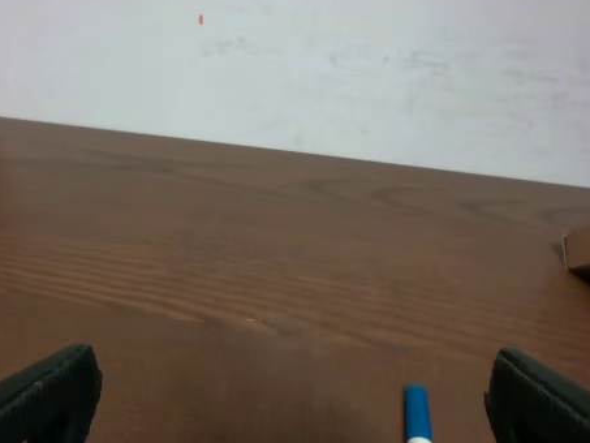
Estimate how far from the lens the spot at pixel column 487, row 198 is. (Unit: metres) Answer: Roughly 0.549 meters from the viewpoint.
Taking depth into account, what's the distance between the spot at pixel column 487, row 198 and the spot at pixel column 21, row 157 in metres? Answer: It comes to 0.614 meters.
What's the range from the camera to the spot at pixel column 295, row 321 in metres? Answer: Its depth is about 0.341 meters.
